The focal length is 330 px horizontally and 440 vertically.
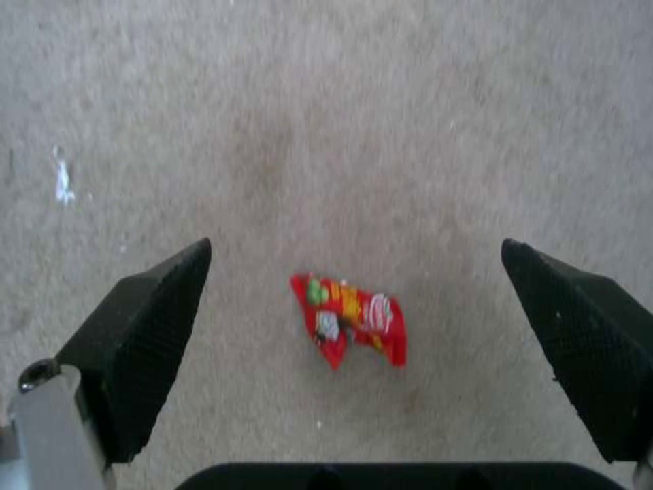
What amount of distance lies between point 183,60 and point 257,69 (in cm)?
5.1

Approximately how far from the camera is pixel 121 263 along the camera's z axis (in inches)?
7.81

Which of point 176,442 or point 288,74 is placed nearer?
point 176,442

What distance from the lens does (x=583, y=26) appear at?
0.782 feet

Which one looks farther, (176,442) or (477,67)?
(477,67)

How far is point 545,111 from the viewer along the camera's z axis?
22.5cm

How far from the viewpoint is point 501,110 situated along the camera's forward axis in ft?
0.735

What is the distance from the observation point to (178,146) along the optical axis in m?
0.213

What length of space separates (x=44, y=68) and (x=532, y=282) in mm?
298

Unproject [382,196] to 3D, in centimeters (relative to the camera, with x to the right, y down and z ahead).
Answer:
(3.4, -2.3, 21.6)

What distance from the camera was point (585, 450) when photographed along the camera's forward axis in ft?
0.646

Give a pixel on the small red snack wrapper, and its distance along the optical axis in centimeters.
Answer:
(350, 320), 20.1 centimeters

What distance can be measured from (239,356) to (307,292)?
1.91 inches

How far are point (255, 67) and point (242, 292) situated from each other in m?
0.116

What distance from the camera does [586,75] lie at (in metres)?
0.231

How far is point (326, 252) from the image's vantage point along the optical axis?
0.682 feet

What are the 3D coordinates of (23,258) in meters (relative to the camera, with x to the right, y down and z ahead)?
(-0.185, 0.007, 0.197)
